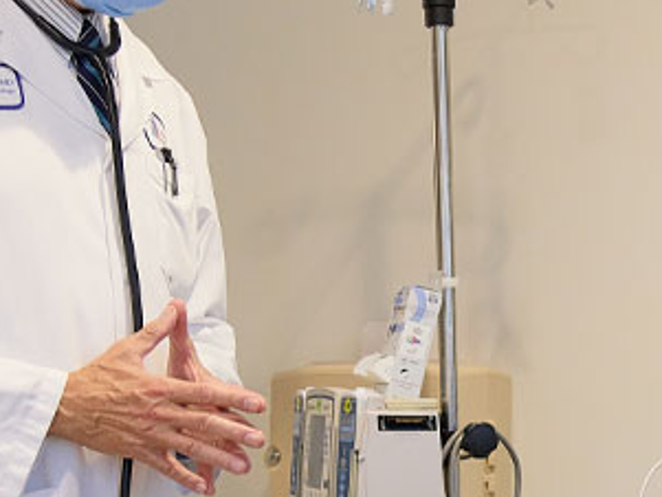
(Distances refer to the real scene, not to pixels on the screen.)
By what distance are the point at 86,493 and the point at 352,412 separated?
827 mm

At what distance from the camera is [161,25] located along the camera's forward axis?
3285mm

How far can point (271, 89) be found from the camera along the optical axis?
3.09 m

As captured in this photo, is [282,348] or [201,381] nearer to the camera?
[201,381]

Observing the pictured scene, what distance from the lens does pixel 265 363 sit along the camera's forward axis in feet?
10.1

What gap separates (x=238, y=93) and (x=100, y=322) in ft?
5.08

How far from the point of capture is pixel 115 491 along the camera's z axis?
5.41ft

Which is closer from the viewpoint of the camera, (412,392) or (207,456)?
(207,456)

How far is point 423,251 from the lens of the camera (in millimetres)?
2861

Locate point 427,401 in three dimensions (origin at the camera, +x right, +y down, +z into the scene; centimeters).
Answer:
(15, 24, 244)

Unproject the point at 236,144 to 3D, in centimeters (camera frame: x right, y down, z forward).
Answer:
(-19, -21, 314)

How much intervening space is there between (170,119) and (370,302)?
114 centimetres

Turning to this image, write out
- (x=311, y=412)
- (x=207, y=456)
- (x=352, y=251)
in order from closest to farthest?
1. (x=207, y=456)
2. (x=311, y=412)
3. (x=352, y=251)

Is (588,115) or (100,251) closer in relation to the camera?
(100,251)

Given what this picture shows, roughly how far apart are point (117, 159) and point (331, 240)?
1.32m

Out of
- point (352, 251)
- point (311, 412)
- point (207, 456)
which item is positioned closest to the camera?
point (207, 456)

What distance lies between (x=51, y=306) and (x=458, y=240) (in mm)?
1314

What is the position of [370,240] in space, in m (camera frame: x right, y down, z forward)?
(0.08, -0.01, 2.93)

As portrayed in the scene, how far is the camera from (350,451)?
2.40m

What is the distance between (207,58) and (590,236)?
97 centimetres

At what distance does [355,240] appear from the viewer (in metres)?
2.95

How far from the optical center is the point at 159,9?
3292 millimetres

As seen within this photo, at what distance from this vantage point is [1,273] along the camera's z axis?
160 cm
